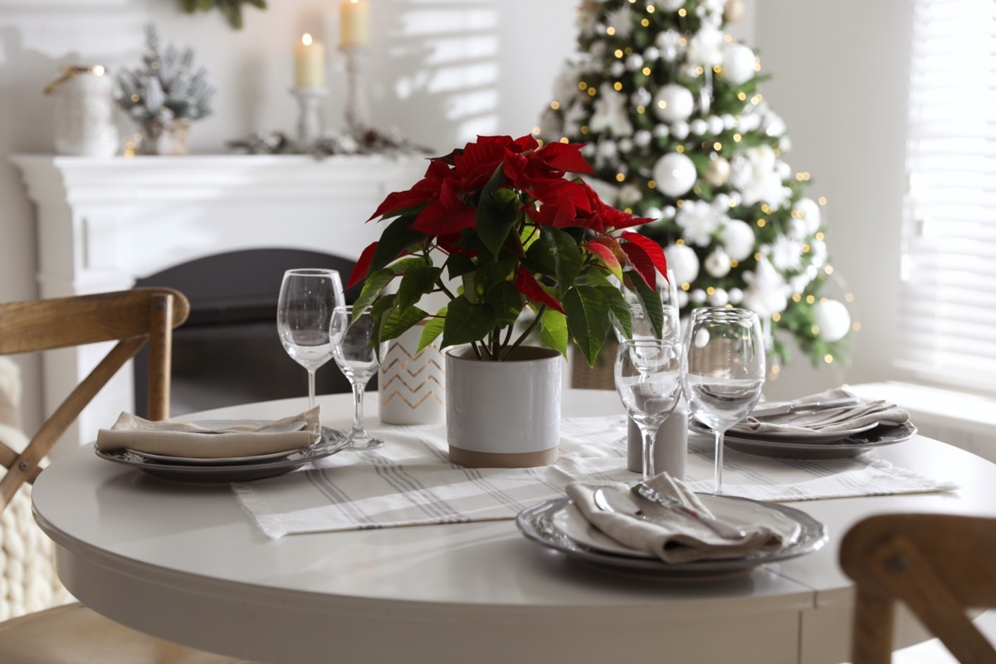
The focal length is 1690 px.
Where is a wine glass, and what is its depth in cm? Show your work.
Location: (723, 371)
Opposite edges: (715, 493), (725, 308)
Span in the image = √((725 - 715)² + (493 - 308)²) = 185 px
True span ≈ 18.1 cm
Distance = focal length · true span / span in the image = 1690 · 18.1 / 185 = 165.3 cm
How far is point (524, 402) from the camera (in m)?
1.792
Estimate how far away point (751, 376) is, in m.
1.645
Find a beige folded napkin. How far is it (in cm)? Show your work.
Location: (678, 524)
Opposite edges: (571, 499), (793, 540)
Span in the image = √((793 - 571)² + (540 - 499)²) = 226 px
True span ≈ 19.7 cm
Distance = focal length · true span / span in the image = 1690 · 19.7 / 226 = 147.3 cm
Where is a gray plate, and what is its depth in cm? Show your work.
Location: (679, 570)
Opposite edges: (524, 534), (820, 547)
Span in the image = √((820 - 524)² + (547 - 534)²) = 296 px
True span ≈ 25.6 cm
Distance = focal length · true span / span in the image = 1690 · 25.6 / 296 = 146.2 cm
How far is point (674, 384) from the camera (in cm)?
163.3
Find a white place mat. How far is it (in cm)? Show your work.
Location: (506, 492)
Opposite edges: (232, 487), (954, 487)
Span in the image = 954 - 232 = 722 px
True span ≈ 74.6 cm
Distance = focal length · true span / span in the image = 1690 · 74.6 / 722 = 174.6 cm
